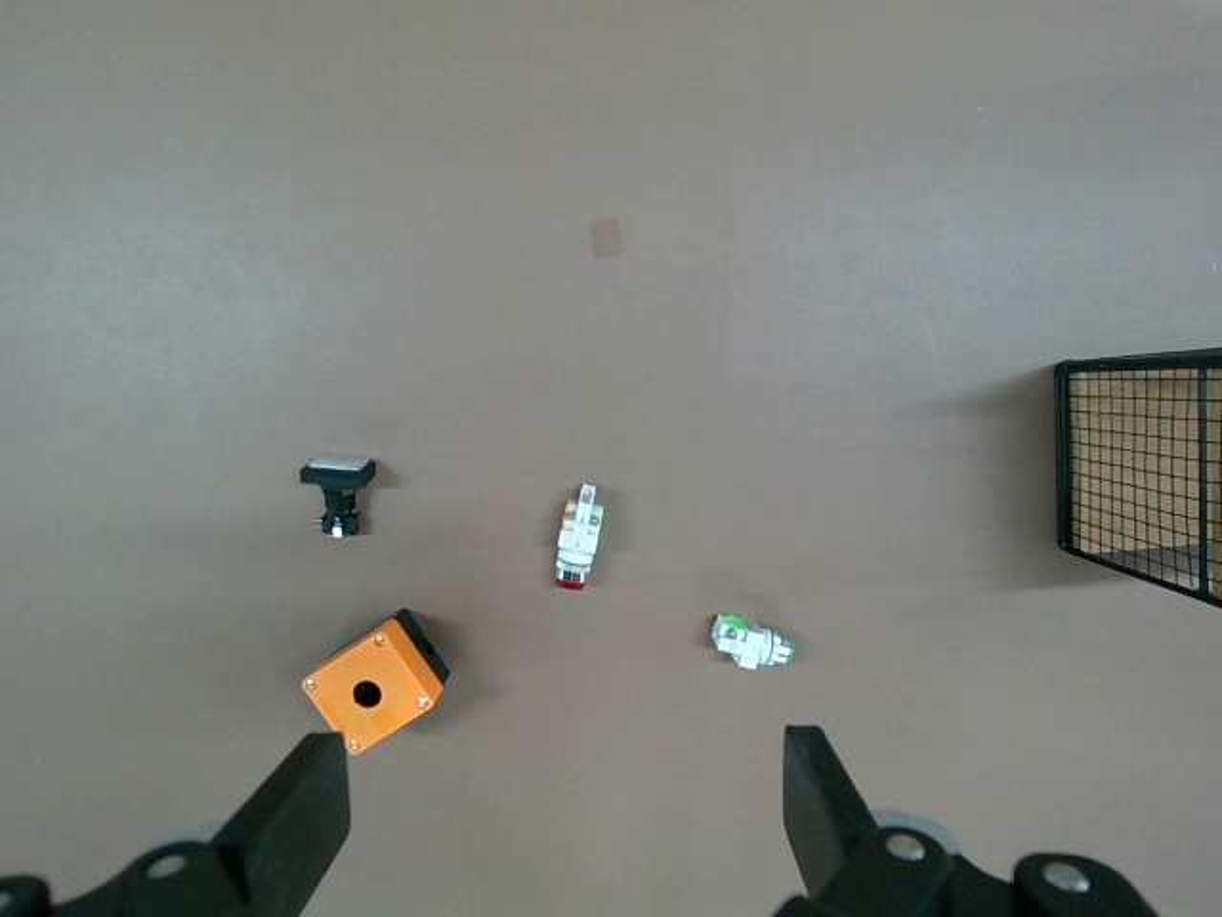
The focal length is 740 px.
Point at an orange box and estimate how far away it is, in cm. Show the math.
Position in the image: (379, 682)
Edges: (352, 645), (405, 724)
Span in pixels = √((405 − 352)² + (724 − 645)²) = 95 px
Real span ≈ 7.3 cm
Depth = focal length × real span ÷ span in pixels = 740 × 7.3 ÷ 95 = 56.9 cm
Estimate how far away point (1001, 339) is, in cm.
59.8
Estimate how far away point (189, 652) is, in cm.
62.2
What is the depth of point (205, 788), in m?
0.636
